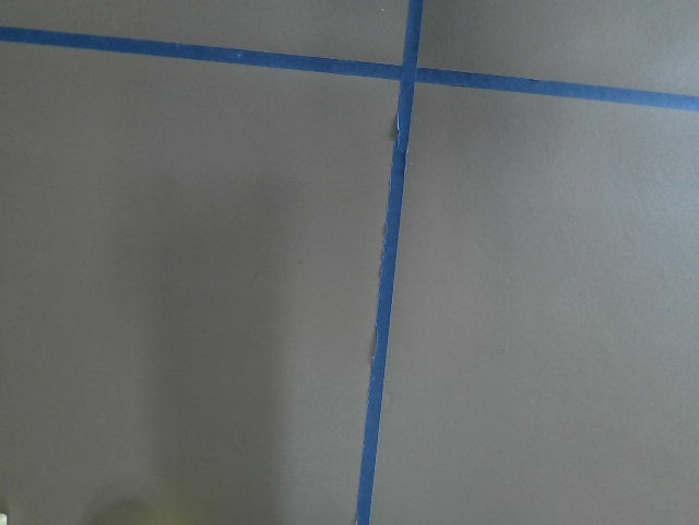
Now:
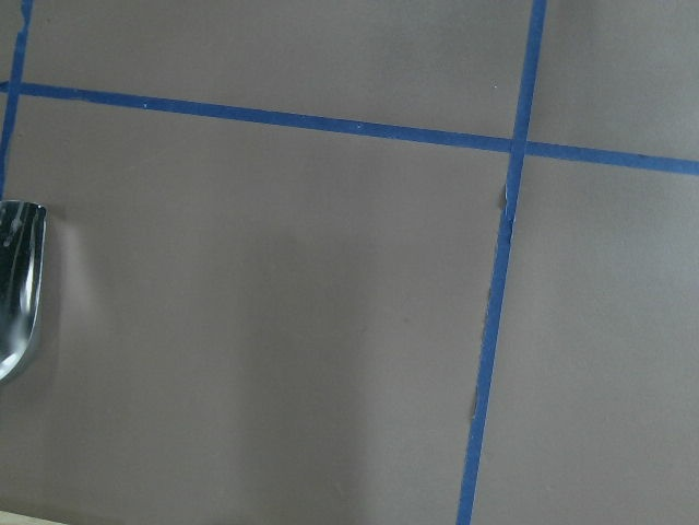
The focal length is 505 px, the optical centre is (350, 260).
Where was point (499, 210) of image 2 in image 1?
[391, 141]
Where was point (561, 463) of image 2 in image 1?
[463, 397]
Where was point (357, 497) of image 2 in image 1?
[258, 449]
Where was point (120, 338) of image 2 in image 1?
out of view
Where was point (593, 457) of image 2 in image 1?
[494, 389]
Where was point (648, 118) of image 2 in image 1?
[537, 41]
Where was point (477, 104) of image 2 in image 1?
[364, 29]
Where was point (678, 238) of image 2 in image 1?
[570, 164]
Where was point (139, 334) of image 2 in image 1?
[7, 293]
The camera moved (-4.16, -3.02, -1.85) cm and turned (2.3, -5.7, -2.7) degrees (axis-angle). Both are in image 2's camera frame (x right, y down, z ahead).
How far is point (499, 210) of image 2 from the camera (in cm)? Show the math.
In image 1: (391, 141)
Lens distortion: small
Corrected for the turn = (391, 141) rotated by (-2.3, 5.7, 2.7) degrees = (447, 164)
Parallax in x = 447 - 499 = -52 px
Pixels from centre = 447 - 350 = 97 px
Depth = (focal length * move right - pixels from centre * move ahead) / parallax = (505 * (-4.16) - 97 * (-1.85)) / (-52) = (-2100.8 - (-179.45)) / (-52) = -1921.35 / (-52) = 36.9 cm
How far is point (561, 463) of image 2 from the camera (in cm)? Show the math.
In image 1: (463, 397)
Lens distortion: small
Corrected for the turn = (463, 397) rotated by (-2.3, 5.7, 2.7) degrees = (511, 430)
Parallax in x = 511 - 561 = -50 px
Pixels from centre = 511 - 350 = 161 px
Depth = (focal length * move right - pixels from centre * move ahead) / parallax = (505 * (-4.16) - 161 * (-1.85)) / (-50) = (-2100.8 - (-297.85)) / (-50) = -1802.95 / (-50) = 36.1 cm
